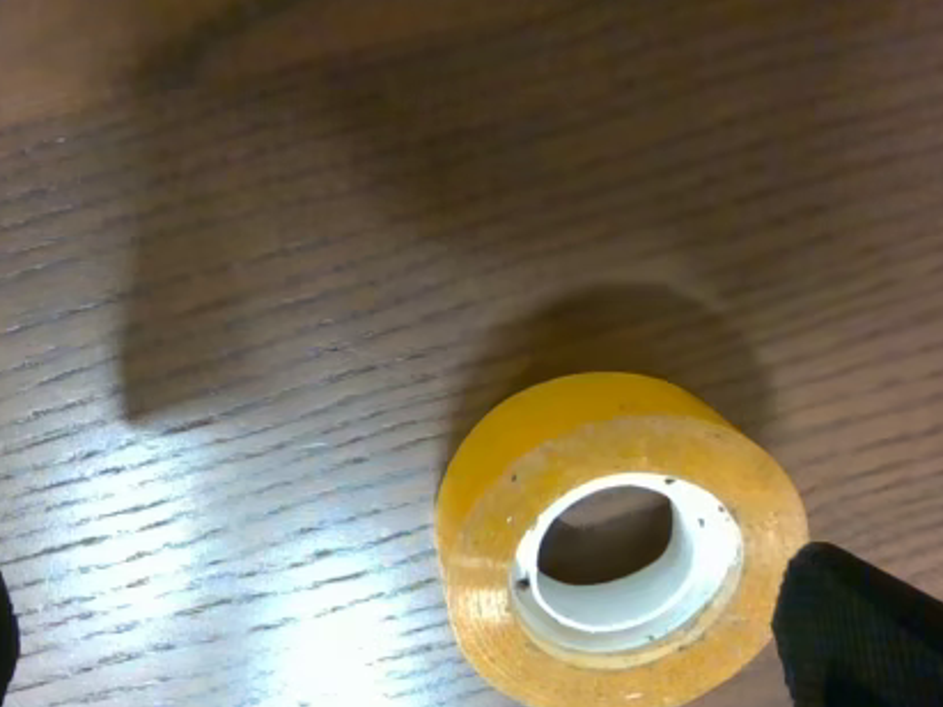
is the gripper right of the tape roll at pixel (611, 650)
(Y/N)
N.
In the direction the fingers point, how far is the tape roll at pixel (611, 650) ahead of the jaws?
19 millimeters.
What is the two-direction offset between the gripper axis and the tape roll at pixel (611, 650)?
Right by 40 millimeters / down by 24 millimeters.
